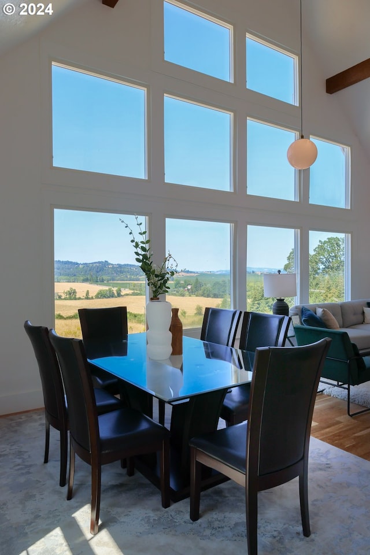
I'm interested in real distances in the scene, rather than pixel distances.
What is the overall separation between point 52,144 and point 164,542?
3.63 m

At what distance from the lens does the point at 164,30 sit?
4.71 meters

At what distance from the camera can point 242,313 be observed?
10.6 feet

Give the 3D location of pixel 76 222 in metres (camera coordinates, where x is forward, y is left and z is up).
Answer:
(4.13, 1.17, 0.59)

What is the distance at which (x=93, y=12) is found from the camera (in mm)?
4152

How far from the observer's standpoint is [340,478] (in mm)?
2445

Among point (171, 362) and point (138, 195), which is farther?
point (138, 195)

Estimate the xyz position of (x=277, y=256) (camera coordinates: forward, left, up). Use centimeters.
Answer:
(597, -144, 32)

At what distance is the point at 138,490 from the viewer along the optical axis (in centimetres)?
228

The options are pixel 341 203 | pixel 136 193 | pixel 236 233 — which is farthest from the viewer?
pixel 341 203

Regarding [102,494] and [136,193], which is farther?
[136,193]

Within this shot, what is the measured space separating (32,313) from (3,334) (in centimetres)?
32

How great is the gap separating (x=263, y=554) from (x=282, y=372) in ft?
2.91

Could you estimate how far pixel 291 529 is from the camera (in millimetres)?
1933

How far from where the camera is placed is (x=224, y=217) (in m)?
5.21

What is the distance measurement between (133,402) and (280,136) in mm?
4801

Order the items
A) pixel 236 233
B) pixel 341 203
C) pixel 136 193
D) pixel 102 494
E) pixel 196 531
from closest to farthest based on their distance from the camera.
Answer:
pixel 196 531 → pixel 102 494 → pixel 136 193 → pixel 236 233 → pixel 341 203

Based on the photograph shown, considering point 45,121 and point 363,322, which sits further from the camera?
point 363,322

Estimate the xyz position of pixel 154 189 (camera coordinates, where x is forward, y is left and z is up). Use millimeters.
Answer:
(4570, 369, 1051)

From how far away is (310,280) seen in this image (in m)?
6.40

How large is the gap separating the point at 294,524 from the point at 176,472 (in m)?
0.73

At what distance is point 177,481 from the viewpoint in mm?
2248

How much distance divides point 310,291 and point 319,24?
4194 mm
